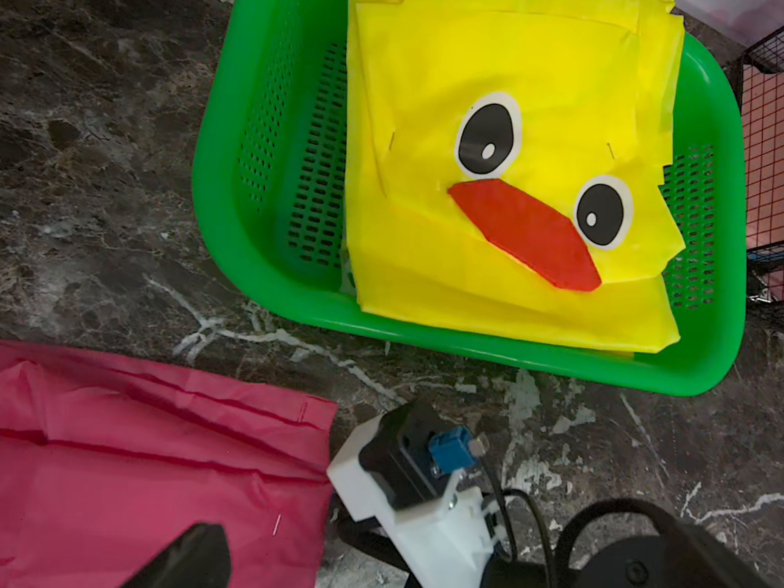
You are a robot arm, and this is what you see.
In the photo, the folded yellow raincoat at (512, 123) is found to the right of the gripper.
The left-right offset of the green basket at (226, 123) with respect to the end effector is 107 millimeters to the left.
The green basket at (226, 123) has a depth from the camera of 226 millimeters.
